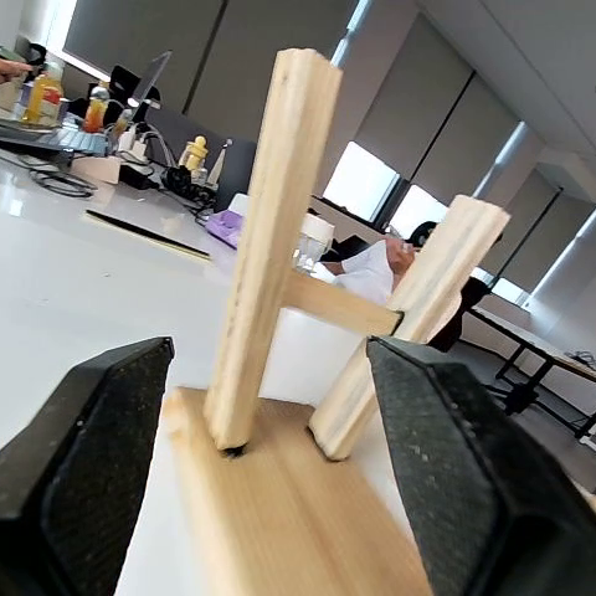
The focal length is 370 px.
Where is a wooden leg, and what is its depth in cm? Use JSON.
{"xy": [303, 92], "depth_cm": 15.9}
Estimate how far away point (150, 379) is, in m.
0.088
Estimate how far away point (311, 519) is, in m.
0.215
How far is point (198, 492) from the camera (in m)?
0.204
